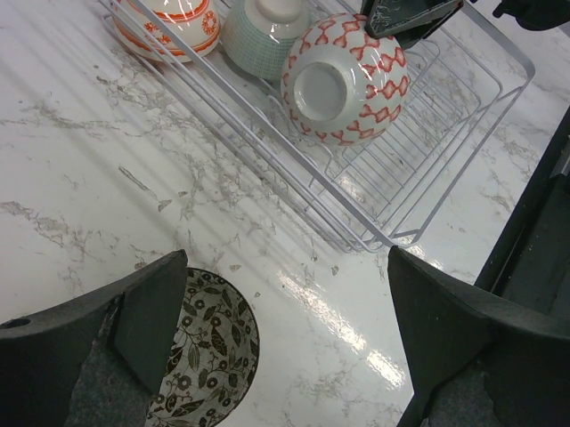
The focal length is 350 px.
The depth of the dish rack at (378, 233) is 26.6 centimetres.
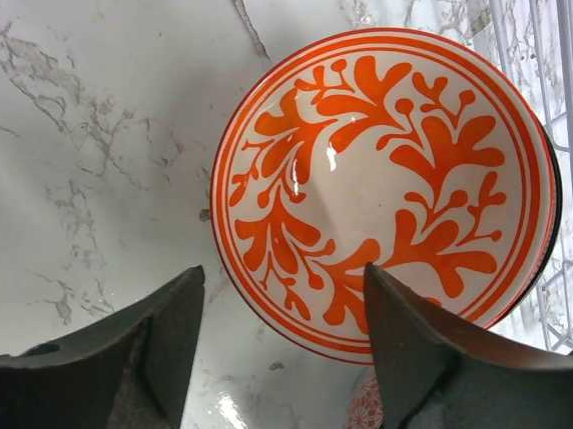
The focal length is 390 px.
The depth of the bowl at (382, 183) is 17.7 centimetres.
